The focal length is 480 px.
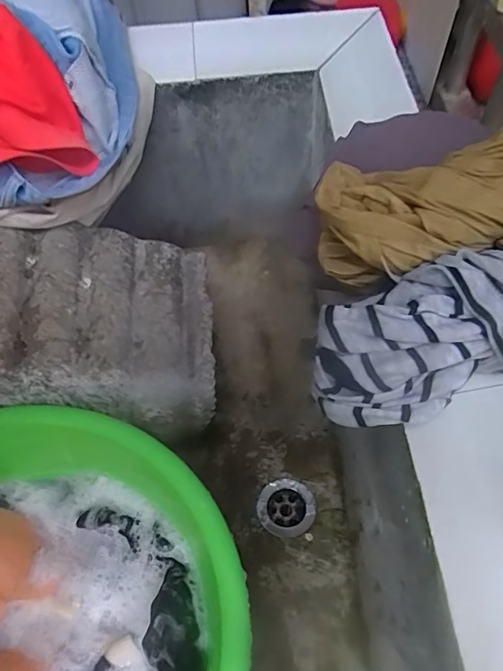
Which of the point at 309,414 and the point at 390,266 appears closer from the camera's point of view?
the point at 390,266

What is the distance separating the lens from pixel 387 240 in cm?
29.8

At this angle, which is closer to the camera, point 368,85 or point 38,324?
point 38,324

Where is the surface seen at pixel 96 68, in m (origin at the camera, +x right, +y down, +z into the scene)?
(-0.141, -0.241, 0.476)

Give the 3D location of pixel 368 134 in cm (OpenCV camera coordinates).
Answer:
(10.1, -17.0, 43.6)

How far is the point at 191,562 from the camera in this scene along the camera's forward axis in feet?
1.309

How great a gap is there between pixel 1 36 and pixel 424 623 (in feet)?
1.796

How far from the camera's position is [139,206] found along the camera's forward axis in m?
0.667

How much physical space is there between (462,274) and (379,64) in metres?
0.341

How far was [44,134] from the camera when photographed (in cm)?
45.7

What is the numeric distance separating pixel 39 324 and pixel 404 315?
317 millimetres

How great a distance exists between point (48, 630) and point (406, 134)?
0.513 m

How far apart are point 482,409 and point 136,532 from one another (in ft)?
1.020

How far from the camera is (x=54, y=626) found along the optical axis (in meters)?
0.393

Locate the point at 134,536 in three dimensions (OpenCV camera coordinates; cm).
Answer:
(-10.6, 18.4, 42.0)

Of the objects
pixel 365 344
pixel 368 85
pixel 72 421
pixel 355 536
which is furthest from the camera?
pixel 368 85

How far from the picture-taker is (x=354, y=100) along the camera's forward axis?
52.5cm

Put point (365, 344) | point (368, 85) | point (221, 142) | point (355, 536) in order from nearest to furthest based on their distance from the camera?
1. point (365, 344)
2. point (355, 536)
3. point (368, 85)
4. point (221, 142)

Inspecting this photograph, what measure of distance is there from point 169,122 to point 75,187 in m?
0.148

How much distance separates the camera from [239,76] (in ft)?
1.772

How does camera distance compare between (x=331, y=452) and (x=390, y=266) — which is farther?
(x=331, y=452)

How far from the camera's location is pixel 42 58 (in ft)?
1.474

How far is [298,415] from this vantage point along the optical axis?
0.559 m
